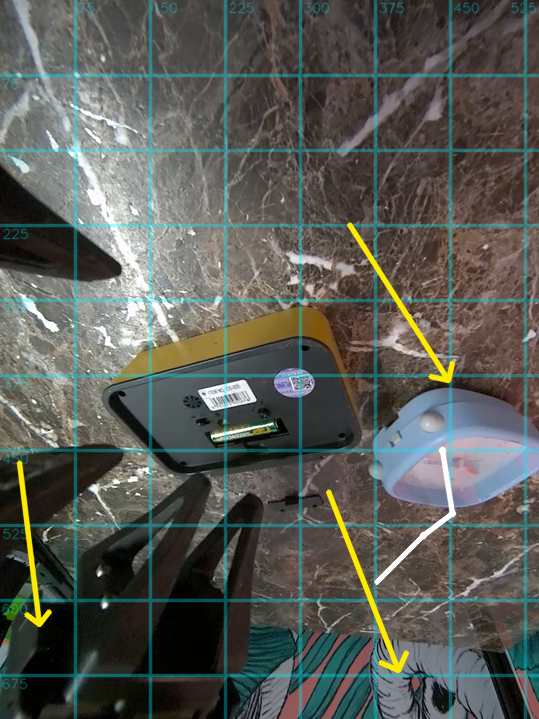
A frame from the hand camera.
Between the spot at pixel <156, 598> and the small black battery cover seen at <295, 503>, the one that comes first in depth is the spot at pixel <156, 598>.
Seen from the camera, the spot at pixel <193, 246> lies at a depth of 18.0 cm.
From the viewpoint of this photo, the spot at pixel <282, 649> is 59.9 cm away.
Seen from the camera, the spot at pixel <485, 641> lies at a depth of 51.5 cm.
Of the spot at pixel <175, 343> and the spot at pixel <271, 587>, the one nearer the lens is the spot at pixel <175, 343>.
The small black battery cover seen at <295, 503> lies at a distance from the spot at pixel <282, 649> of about 50.8 cm.
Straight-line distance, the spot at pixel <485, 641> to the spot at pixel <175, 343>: 71.4 cm.
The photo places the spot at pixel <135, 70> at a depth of 13.8 cm.
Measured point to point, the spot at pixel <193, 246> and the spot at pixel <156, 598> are 18.0 cm apart.
